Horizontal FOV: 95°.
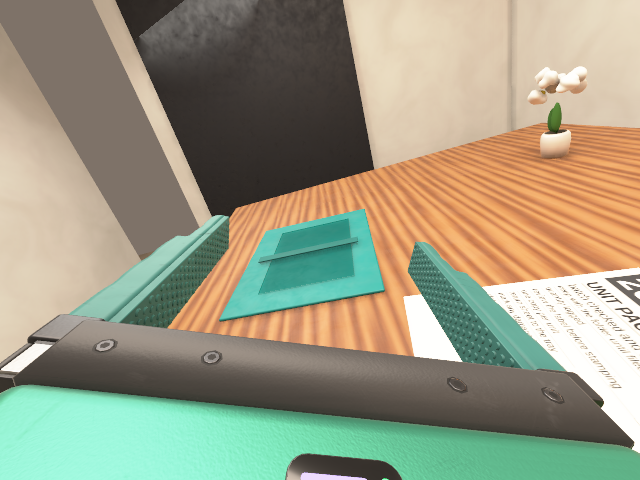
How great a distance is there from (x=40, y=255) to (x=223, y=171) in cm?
122.6

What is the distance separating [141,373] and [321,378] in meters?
0.038

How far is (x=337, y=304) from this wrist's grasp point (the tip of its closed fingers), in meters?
0.435

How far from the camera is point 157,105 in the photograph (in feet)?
6.888

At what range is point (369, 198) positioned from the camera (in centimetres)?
116.5

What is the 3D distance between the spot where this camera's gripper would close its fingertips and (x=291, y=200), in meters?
1.250

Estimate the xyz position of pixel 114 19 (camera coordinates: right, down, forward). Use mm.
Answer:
(-1313, -1408, 1887)

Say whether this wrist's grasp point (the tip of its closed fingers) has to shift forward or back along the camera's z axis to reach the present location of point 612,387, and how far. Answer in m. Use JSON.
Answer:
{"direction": "forward", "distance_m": 0.136}

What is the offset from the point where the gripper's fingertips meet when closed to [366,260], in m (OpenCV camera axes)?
(0.115, 0.048, 0.526)

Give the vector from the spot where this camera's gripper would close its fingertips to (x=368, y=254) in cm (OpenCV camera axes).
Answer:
(12.3, 3.4, 55.0)

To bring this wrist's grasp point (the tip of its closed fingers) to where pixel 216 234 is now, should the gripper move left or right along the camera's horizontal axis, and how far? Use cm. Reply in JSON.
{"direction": "left", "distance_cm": 6.3}

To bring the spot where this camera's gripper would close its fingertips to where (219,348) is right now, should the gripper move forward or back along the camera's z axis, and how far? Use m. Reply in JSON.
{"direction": "back", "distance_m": 0.137}

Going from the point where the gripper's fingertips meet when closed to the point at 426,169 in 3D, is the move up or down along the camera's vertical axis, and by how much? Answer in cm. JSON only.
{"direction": "up", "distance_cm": 31.6}

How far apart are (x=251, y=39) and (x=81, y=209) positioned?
170.2cm

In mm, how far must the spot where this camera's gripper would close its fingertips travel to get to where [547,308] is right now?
456

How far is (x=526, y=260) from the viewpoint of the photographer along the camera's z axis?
0.589 m

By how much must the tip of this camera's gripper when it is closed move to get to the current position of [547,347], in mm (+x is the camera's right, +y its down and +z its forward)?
(315, 146, 202)

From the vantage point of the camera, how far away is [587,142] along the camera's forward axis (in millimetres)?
1089

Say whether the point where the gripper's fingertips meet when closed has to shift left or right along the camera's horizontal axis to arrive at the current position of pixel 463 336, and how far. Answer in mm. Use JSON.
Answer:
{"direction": "right", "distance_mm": 64}

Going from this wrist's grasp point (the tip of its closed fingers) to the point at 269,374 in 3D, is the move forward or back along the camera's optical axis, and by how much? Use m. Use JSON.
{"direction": "back", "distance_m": 0.142}
